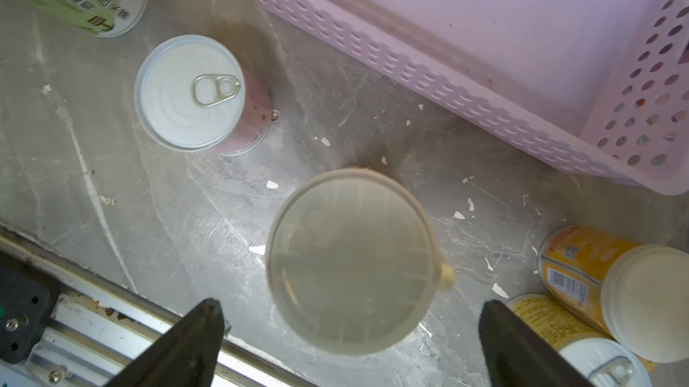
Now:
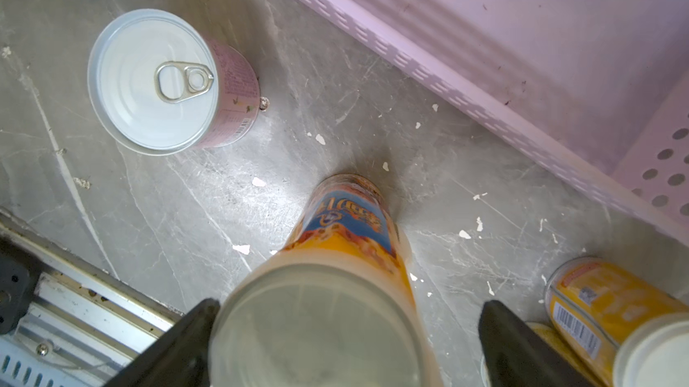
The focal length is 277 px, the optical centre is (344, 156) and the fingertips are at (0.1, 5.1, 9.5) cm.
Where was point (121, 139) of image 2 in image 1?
[159, 140]
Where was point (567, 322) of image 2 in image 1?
[560, 282]
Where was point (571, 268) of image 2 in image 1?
[556, 235]
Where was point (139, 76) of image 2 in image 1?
[178, 87]
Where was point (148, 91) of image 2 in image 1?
[185, 99]
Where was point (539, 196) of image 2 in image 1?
[518, 174]
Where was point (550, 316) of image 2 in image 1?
[546, 283]
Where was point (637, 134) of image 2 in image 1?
[588, 115]
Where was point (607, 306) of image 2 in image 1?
[588, 255]
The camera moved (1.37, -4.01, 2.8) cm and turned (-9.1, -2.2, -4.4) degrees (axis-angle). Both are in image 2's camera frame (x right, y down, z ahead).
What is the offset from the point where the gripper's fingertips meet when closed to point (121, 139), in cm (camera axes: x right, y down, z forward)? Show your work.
Match in image 1: (159, 140)
Lens distortion: small
Corrected for the turn = (159, 140) rotated by (9.1, 2.2, 4.4) degrees = (173, 82)
Shift in y = 82 - 139 = -57 px
Pixels from centre = 82 - 156 = -74 px
Depth = (focal length * move down - pixels from centre * move ahead) / shift = (277 * (-4.01) - (-74) * 2.8) / (-57) = (-1110.77 - (-207.2)) / (-57) = -903.57 / (-57) = 15.9 cm
Right of the camera = (x - centre x) * depth / focal length = (121 - 344) * 15.9 / 277 = -12.8 cm
Down from the camera = (y - centre y) * depth / focal length = (139 - 156) * 15.9 / 277 = -1.0 cm
Offset = (right, down, depth) - fingertips = (-12.8, -1.0, 15.9) - (0.1, 5.1, 9.5) = (-12.9, -6.1, 6.4) cm
Between the fingers? no
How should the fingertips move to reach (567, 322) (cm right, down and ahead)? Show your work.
Match in image 1: (560, 282)
Lens distortion: small
Corrected for the turn = (560, 282) rotated by (9.1, 2.2, 4.4) degrees = (555, 251)
Shift in y = 251 - 322 = -71 px
Pixels from centre = 251 - 156 = 95 px
Depth = (focal length * move down - pixels from centre * move ahead) / shift = (277 * (-4.01) - 95 * 2.8) / (-71) = (-1110.77 - 266) / (-71) = -1376.77 / (-71) = 19.4 cm
Right of the camera ≈ 15.6 cm
Down from the camera ≈ 10.9 cm
Offset = (right, down, depth) - fingertips = (15.6, 10.9, 19.4) - (0.1, 5.1, 9.5) = (15.5, 5.8, 9.9) cm
Between the fingers? no
